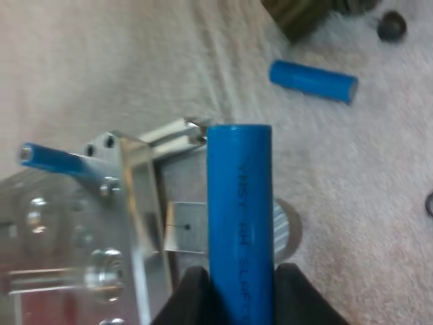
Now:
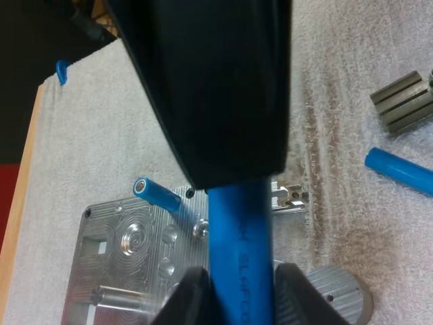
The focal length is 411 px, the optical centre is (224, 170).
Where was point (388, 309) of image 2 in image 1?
[316, 227]
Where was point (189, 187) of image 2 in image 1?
[89, 143]
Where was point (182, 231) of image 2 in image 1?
[90, 194]
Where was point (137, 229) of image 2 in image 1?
[42, 202]
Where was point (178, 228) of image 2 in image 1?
[85, 192]
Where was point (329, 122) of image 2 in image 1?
[228, 41]
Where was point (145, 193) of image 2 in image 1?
[33, 160]
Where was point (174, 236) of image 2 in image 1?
[84, 201]
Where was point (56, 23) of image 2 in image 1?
out of view
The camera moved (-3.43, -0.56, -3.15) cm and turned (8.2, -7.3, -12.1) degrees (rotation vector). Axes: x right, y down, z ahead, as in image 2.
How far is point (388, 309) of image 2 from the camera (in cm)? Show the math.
In image 1: (316, 227)
Lens distortion: small
Corrected for the turn = (316, 227) rotated by (-8.2, 7.3, 12.1) degrees = (355, 317)
Parallax in x = 355 − 388 = -33 px
Pixels from centre = 355 − 224 = 131 px
Depth = (focal length × move right − pixels from centre × move ahead) ÷ parallax = (411 × (-3.43) − 131 × (-3.15)) ÷ (-33) = (-1409.73 − (-412.65)) ÷ (-33) = -997.08 ÷ (-33) = 30.2 cm
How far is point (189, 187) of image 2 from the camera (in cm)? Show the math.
In image 1: (89, 143)
Lens distortion: small
Corrected for the turn = (89, 143) rotated by (-8.2, 7.3, 12.1) degrees = (147, 180)
Parallax in x = 147 − 189 = -42 px
Pixels from centre = 147 − 224 = -77 px
Depth = (focal length × move right − pixels from centre × move ahead) ÷ parallax = (411 × (-3.43) − (-77) × (-3.15)) ÷ (-42) = (-1409.73 − 242.55) ÷ (-42) = -1652.28 ÷ (-42) = 39.3 cm
